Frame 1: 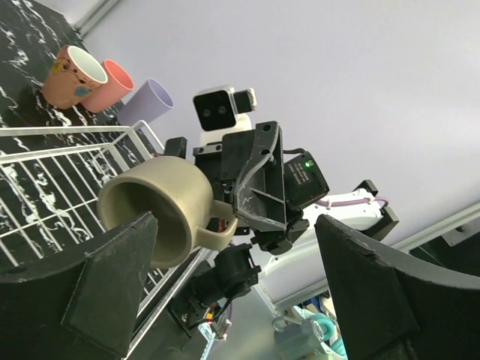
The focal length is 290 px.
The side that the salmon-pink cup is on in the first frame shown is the left.
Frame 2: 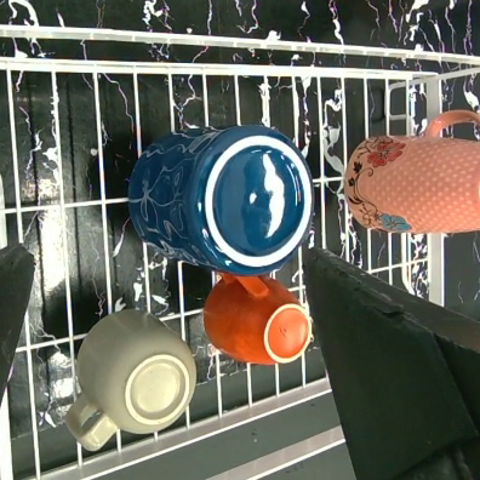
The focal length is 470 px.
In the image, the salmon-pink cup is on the right.
